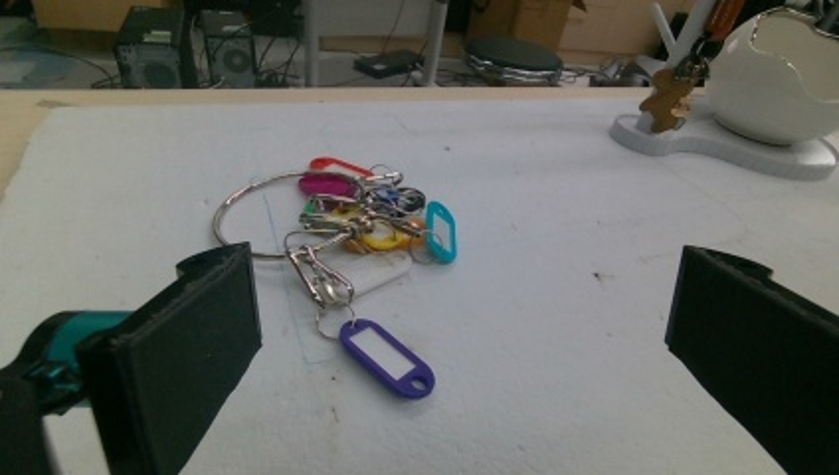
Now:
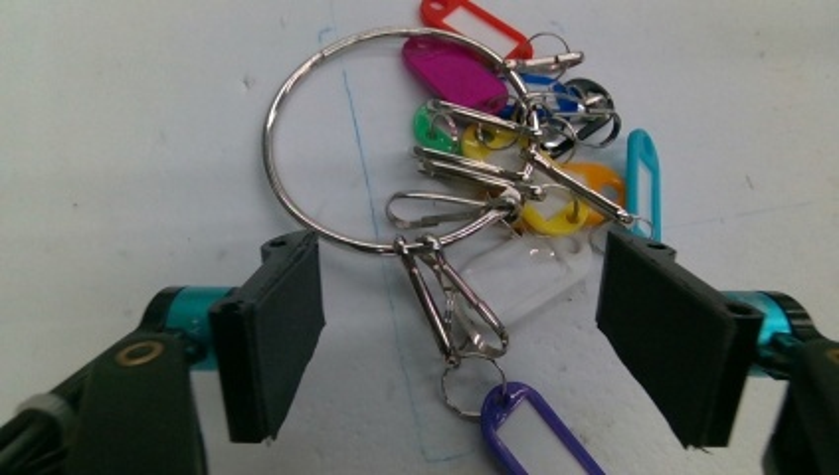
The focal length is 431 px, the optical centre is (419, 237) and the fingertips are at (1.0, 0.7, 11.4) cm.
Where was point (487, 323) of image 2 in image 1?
[339, 281]
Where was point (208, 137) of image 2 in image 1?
[181, 225]
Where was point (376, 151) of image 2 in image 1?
[282, 225]
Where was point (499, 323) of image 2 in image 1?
[348, 282]
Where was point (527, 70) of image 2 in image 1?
[368, 181]
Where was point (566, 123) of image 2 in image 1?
[392, 202]
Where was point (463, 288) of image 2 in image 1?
[325, 269]
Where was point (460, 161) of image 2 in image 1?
[326, 217]
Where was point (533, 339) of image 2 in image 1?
[377, 303]
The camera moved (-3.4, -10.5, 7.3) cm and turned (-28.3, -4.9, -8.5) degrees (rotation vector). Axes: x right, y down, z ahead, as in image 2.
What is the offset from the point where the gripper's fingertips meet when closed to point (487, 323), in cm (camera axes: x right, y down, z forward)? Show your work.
In image 1: (339, 281)
Lens distortion: small
Corrected for the turn = (339, 281) rotated by (28.3, 4.9, 8.5) degrees = (383, 49)
Parallax in y = 49 - 323 = -274 px
Pixels from centre = 49 - 237 = -188 px
Depth = (focal length * move down - pixels from centre * move ahead) / parallax = (431 * (-10.5) - (-188) * 7.3) / (-274) = (-4525.5 - (-1372.4)) / (-274) = -3153.1 / (-274) = 11.5 cm
Right of the camera = (x - centre x) * depth / focal length = (487 - 419) * 11.5 / 431 = 1.8 cm
Down from the camera = (y - centre y) * depth / focal length = (323 - 237) * 11.5 / 431 = 2.3 cm
From the fingertips = (right, down, depth) - fingertips = (1.8, 2.3, 11.5) - (1.0, 0.7, 11.4) = (0.8, 1.6, 0.1) cm
Between the fingers? maybe
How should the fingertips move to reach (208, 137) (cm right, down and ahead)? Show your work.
In image 1: (181, 225)
Lens distortion: small
Corrected for the turn = (181, 225) rotated by (28.3, 4.9, 8.5) degrees = (214, -44)
Parallax in y = -44 - 137 = -181 px
Pixels from centre = -44 - 237 = -281 px
Depth = (focal length * move down - pixels from centre * move ahead) / parallax = (431 * (-10.5) - (-281) * 7.3) / (-181) = (-4525.5 - (-2051.3)) / (-181) = -2474.2 / (-181) = 13.7 cm
Right of the camera = (x - centre x) * depth / focal length = (208 - 419) * 13.7 / 431 = -6.7 cm
Down from the camera = (y - centre y) * depth / focal length = (137 - 237) * 13.7 / 431 = -3.2 cm
From the fingertips = (right, down, depth) - fingertips = (-6.7, -3.2, 13.7) - (1.0, 0.7, 11.4) = (-7.7, -3.9, 2.3) cm
Between the fingers? no
